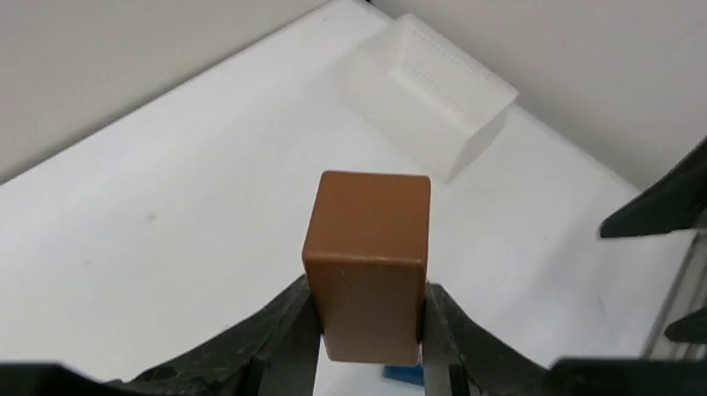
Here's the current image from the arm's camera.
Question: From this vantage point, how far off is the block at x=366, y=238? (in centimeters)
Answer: I'd estimate 11.4 cm.

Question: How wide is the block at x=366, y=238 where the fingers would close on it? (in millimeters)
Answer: About 29 mm.

